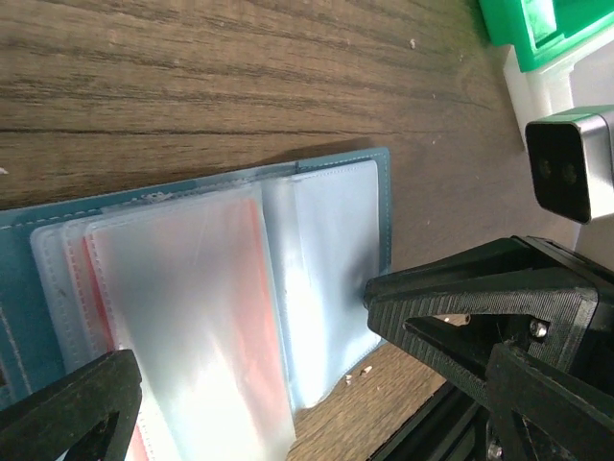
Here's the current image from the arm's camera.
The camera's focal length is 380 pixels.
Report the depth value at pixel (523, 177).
About 36.0 centimeters
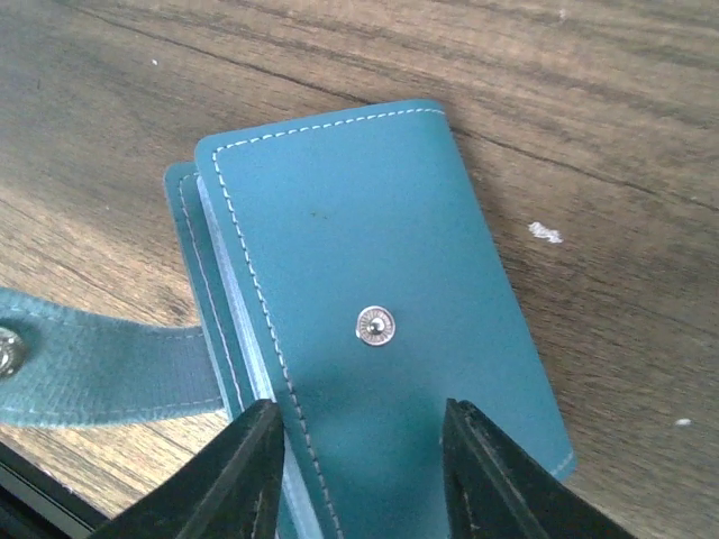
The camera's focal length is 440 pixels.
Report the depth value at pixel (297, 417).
About 8.9 centimeters
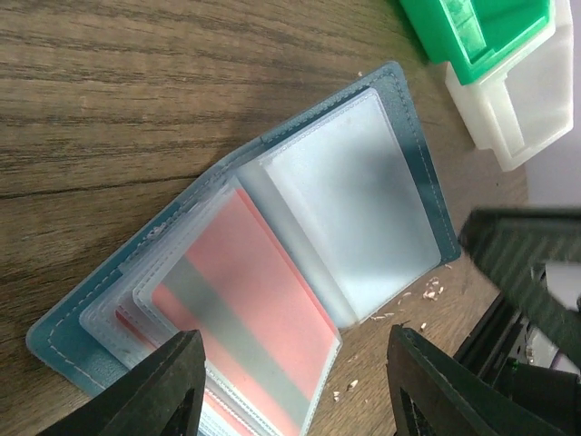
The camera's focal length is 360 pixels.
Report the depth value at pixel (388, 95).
About 13.5 centimeters
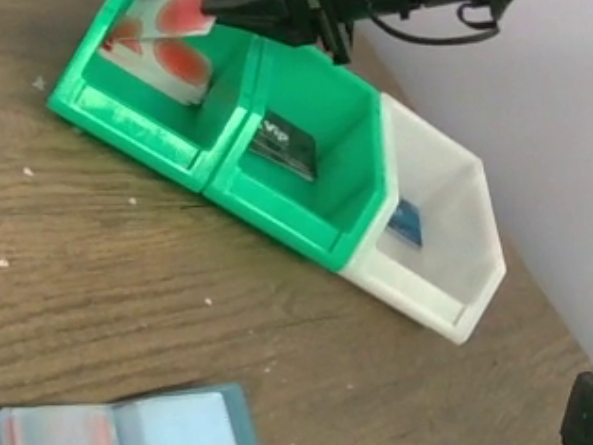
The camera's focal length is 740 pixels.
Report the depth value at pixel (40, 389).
About 38.0 centimeters
